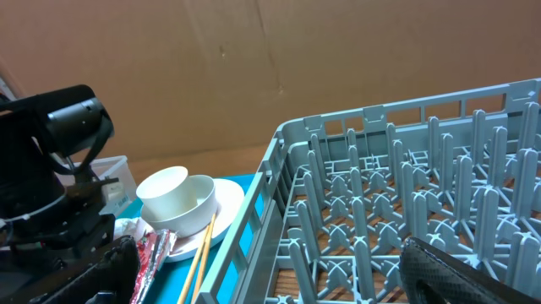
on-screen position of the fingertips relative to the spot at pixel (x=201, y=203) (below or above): below
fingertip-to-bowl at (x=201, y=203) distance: 31.1 centimeters
